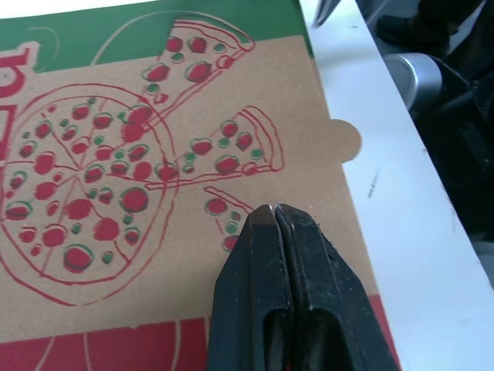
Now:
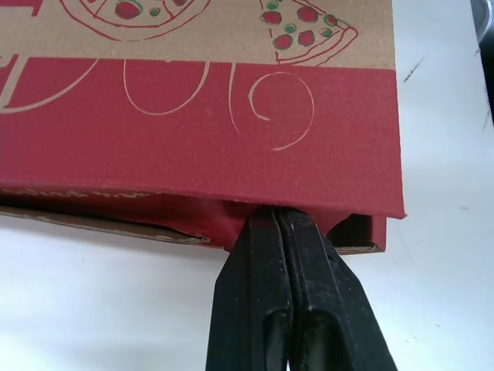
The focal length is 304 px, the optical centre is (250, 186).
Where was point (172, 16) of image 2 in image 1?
[127, 261]
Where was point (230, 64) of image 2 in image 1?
[202, 320]
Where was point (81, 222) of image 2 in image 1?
out of view
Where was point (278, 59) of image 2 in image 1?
hidden
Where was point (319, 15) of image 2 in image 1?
hidden
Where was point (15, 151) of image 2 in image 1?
out of view
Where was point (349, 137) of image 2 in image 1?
out of view
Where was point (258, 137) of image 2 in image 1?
out of view
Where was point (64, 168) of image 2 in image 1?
out of view
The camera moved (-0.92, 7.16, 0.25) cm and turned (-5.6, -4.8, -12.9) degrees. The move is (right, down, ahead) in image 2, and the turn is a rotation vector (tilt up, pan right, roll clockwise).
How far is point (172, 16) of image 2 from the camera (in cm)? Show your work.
Match in image 1: (127, 261)
Lens distortion: small
Without the rotation = (127, 261) rotated by (5.6, 4.8, 12.9) degrees = (147, 204)
Shift in y = 204 - 16 = 188 px
Pixels from centre = 204 - 186 = 18 px
Depth = (focal length · move down - pixels from centre · move ahead) / shift = (304 · 7.16 - 18 · 0.25) / 188 = (2176.64 - 4.5) / 188 = 2172.14 / 188 = 11.6 cm
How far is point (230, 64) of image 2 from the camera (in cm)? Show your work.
Match in image 1: (202, 320)
Lens distortion: small
Without the rotation = (202, 320) rotated by (5.6, 4.8, 12.9) degrees = (205, 274)
Shift in y = 274 - 64 = 210 px
Pixels from centre = 274 - 186 = 88 px
Depth = (focal length · move down - pixels from centre · move ahead) / shift = (304 · 7.16 - 88 · 0.25) / 210 = (2176.64 - 22) / 210 = 2154.64 / 210 = 10.3 cm
